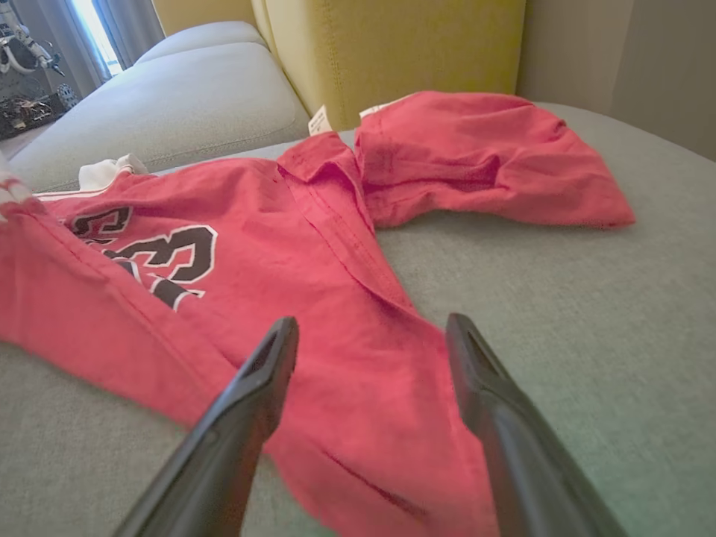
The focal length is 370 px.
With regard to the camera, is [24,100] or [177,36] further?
[24,100]

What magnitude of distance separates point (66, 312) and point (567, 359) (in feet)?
0.796

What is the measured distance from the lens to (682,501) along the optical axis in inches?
4.32

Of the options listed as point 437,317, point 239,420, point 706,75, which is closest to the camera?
point 239,420

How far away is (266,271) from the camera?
0.198 m

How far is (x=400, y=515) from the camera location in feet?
0.370

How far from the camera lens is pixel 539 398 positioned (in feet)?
0.462

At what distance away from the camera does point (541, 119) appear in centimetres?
27.0

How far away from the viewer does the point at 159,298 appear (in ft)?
0.628

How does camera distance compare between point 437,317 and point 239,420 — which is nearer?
point 239,420

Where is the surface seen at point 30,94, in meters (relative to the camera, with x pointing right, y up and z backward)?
(-2.295, 1.222, -2.626)

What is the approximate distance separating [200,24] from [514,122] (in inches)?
109.33

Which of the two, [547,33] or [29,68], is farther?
[29,68]

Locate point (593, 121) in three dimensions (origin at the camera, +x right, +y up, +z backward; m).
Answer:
(0.221, 0.138, -0.347)

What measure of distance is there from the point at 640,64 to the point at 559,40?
0.109 metres

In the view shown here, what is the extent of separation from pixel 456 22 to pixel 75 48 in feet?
11.867

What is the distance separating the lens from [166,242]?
0.778 ft

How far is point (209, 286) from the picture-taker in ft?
0.660

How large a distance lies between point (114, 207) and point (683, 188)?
0.380 metres

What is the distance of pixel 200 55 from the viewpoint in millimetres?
1162

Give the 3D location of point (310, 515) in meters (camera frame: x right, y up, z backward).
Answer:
(-0.017, -0.086, -0.121)

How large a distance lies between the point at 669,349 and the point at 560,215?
0.085m

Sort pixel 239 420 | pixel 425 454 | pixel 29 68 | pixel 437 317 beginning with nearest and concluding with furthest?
pixel 239 420 → pixel 425 454 → pixel 437 317 → pixel 29 68
